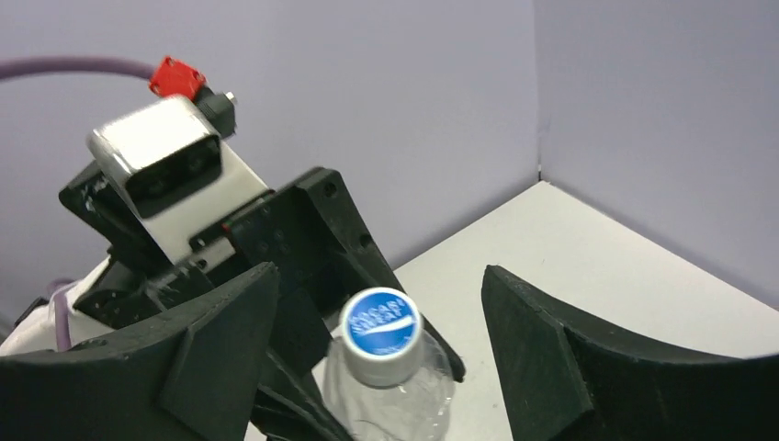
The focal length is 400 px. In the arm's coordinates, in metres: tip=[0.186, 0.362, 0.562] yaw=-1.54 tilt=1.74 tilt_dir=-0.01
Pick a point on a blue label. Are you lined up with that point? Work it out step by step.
Blue label: pixel (382, 319)
Spot straight below the gripper: (383, 280)
Gap right in the picture ~ 0.000 m
Gap up in the picture ~ -0.015 m
Picture right, in the arm's axes = (cos(yaw), sin(yaw)) = (cos(-1.54), sin(-1.54)) = (0.031, -1.000)
Picture up, in the arm's axes = (-sin(yaw), cos(yaw)) = (1.000, 0.031)
Move = gap right * picture right + gap up * picture up = 0.000 * (0.031, -1.000) + (-0.015) * (1.000, 0.031) = (-0.015, 0.000) m
Target = tip + move = (0.186, 0.362) + (-0.015, 0.000) = (0.171, 0.362) m
Length of the move = sqrt((-0.015)**2 + 0.000**2) = 0.015 m
Lined up (within 0.02 m)? 0.015 < 0.02, so yes
